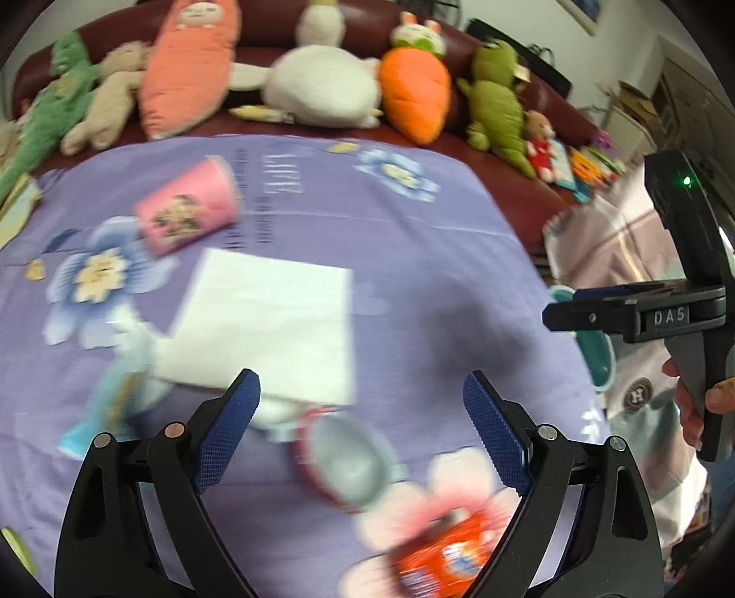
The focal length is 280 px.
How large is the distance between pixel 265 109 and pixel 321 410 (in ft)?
2.035

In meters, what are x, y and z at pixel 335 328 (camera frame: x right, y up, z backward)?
(-0.019, -0.022, -0.215)

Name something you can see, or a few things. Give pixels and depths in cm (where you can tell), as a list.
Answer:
- orange packet [446,557]
- purple flowered cloth [414,276]: 27.9 cm
- dark red sofa [528,203]: 66.9 cm
- white napkin [271,331]: 19.4 cm
- light blue wrapper [110,405]
- red-rimmed empty cup [345,460]: 15.0 cm

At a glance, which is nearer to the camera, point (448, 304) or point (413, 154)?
point (448, 304)

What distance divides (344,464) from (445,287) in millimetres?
200

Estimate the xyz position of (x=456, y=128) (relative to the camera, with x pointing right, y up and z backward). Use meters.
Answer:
(0.352, 0.619, -0.845)

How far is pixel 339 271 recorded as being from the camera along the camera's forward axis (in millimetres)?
258

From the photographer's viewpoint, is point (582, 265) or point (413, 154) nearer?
point (413, 154)

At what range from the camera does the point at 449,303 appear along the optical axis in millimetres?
271

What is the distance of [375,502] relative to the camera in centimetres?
13.8

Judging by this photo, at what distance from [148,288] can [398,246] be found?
253 millimetres

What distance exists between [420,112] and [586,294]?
722mm

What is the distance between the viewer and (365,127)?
1.957ft

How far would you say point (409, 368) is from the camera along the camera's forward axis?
0.219 metres

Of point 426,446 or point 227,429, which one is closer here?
point 227,429

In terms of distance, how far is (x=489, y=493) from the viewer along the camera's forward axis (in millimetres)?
167

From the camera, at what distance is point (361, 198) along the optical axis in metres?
0.334

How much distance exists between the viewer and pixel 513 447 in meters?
0.066
